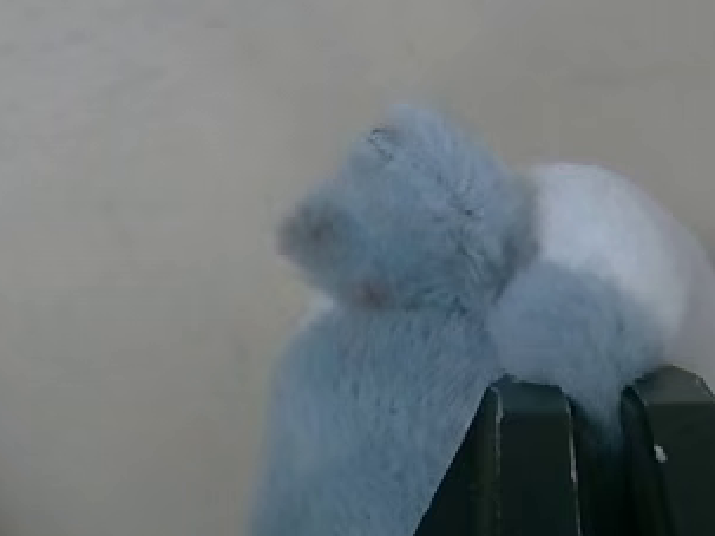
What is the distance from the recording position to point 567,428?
3.01 inches

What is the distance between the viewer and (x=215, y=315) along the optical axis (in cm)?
15.0

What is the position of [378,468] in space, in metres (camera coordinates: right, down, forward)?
(0.002, 0.021, 0.097)

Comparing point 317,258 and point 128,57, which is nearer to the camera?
point 317,258

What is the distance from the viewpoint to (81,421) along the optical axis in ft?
0.473

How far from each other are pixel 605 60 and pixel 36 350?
4.12 inches

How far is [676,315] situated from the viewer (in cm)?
9.2

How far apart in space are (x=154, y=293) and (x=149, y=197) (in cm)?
1.7

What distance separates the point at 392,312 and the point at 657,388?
3.1cm

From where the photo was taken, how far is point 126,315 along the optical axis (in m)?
0.151

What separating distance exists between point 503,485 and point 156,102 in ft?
0.376

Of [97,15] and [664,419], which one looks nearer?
[664,419]

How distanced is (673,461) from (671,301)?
0.026 meters

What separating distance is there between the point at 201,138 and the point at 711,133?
0.086 m

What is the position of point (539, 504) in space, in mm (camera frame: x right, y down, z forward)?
(13, 18, 68)

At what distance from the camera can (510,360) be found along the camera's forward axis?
8.9 centimetres

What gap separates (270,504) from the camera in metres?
0.108

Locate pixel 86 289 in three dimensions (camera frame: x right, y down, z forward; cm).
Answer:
(-4.2, 0.3, 15.3)

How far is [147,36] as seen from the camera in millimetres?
170

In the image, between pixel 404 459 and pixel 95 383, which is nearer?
pixel 404 459

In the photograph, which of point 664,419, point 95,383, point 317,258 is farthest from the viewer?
point 95,383

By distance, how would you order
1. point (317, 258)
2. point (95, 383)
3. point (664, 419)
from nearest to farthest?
point (664, 419) < point (317, 258) < point (95, 383)

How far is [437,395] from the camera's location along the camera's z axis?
0.095m
